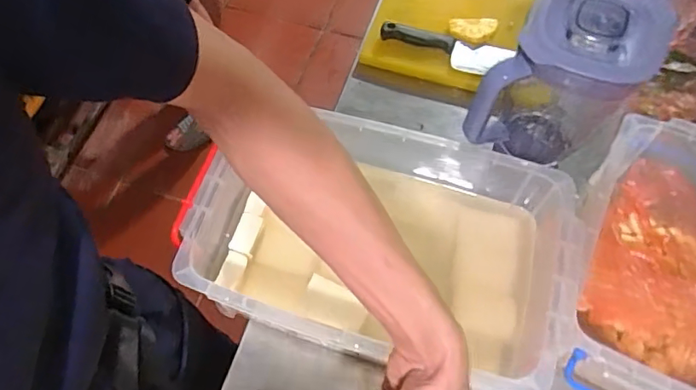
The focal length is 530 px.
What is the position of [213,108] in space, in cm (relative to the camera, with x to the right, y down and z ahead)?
(-9.0, -5.8, 34.6)

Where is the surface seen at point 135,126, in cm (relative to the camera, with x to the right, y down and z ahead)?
(-72.1, -23.2, 172.2)

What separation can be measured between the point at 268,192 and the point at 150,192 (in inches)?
54.87

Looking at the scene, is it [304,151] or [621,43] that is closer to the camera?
[304,151]

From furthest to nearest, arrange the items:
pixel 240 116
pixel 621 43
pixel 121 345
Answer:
1. pixel 621 43
2. pixel 121 345
3. pixel 240 116

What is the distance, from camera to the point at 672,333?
61.9 cm

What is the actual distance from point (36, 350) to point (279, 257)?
32.0 centimetres

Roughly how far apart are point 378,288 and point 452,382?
0.081 m

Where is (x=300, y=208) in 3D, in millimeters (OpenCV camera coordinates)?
(-34, 9, 374)

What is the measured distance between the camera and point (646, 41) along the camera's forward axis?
0.550 meters

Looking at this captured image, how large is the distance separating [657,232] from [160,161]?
140.1 centimetres

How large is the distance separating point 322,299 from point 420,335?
0.773 ft

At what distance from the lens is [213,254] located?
61.3 centimetres

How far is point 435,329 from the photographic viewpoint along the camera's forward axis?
382 mm

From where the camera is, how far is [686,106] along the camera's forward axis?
2.434 ft

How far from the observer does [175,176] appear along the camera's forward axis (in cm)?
164.5

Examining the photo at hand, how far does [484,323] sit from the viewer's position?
61.5cm

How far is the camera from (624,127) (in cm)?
65.6

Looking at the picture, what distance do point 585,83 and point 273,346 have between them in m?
0.495

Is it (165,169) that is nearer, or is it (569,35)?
(569,35)

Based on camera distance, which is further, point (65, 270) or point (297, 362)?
point (297, 362)

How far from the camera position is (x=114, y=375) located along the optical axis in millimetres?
458

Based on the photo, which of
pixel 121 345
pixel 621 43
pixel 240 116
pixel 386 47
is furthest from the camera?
pixel 386 47
